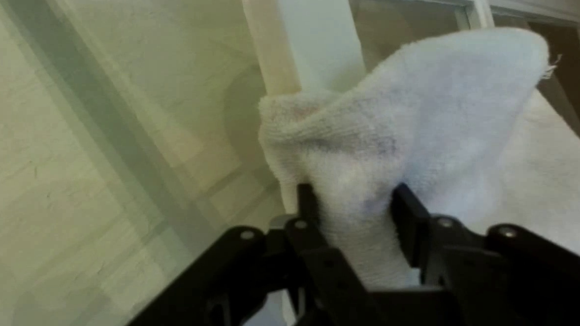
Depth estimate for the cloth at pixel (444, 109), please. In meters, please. 0.159m
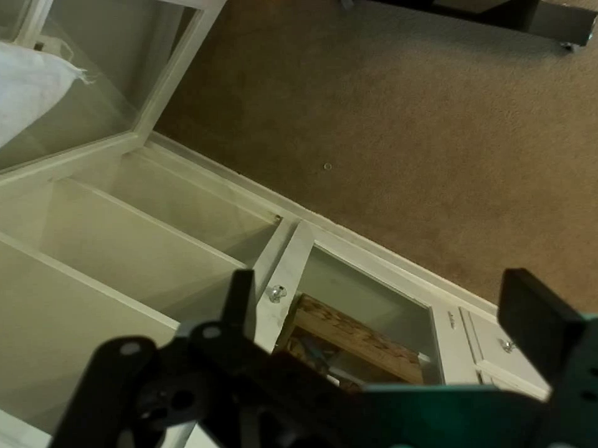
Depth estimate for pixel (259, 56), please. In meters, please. 1.304m
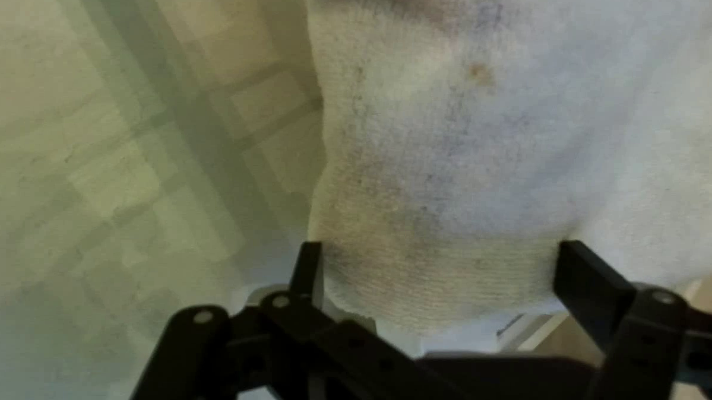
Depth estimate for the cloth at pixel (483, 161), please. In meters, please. 0.135m
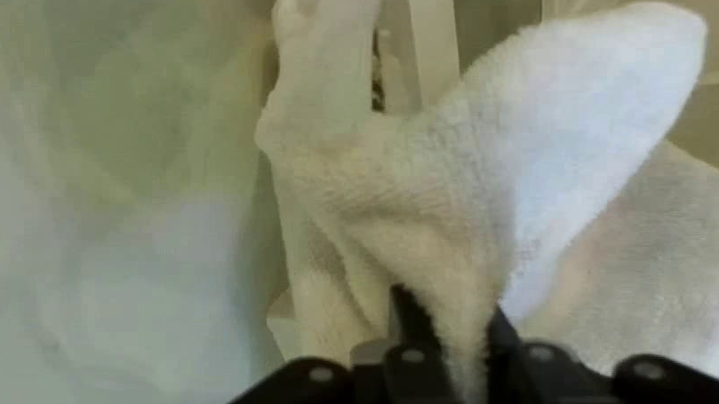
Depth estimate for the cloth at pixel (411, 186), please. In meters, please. 0.152m
